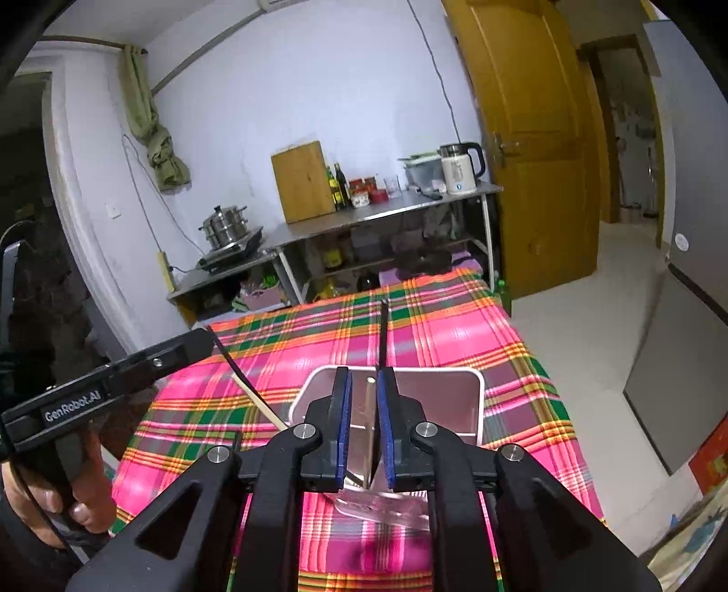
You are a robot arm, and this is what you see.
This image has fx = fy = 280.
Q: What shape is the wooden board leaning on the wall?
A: The wooden board is roughly rectangular.
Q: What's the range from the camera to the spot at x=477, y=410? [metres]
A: 0.18 m.
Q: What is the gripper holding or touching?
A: A thin, dark stick, apparently
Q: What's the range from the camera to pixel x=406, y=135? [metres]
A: 1.38 m.
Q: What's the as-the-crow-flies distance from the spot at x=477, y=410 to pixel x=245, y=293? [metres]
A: 1.37 m.
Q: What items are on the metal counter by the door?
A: Cutting board, bottles, jars, a glass, a plastic container, an electric kettle
